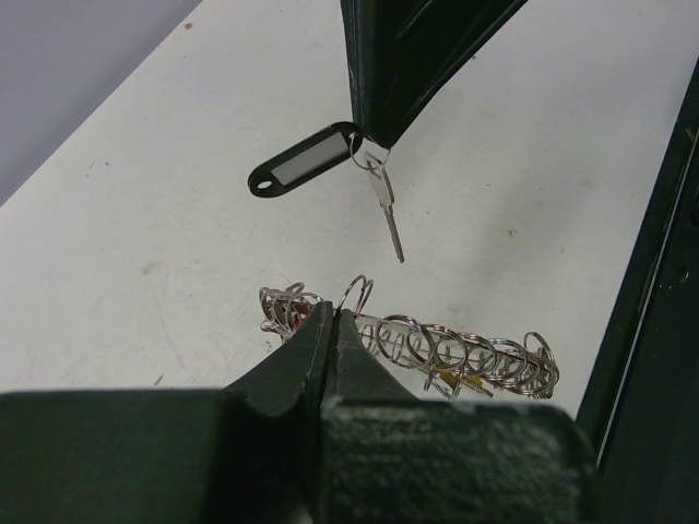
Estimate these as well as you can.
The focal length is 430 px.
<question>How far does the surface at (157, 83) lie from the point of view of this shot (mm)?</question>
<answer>The range from the camera to the surface at (157, 83) is 619 mm.</answer>
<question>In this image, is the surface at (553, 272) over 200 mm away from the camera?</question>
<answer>yes</answer>
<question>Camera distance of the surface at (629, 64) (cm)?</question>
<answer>Relative to the camera, the surface at (629, 64) sits at a depth of 50.2 cm.</answer>
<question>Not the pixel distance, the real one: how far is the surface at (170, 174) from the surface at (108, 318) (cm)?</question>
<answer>The 3D distance between the surface at (170, 174) and the surface at (108, 318) comes to 19.2 cm.</answer>
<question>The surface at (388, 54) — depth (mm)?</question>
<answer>From where the picture was taken, the surface at (388, 54) is about 143 mm away.</answer>
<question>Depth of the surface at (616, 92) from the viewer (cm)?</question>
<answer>Seen from the camera, the surface at (616, 92) lies at a depth of 48.7 cm.</answer>
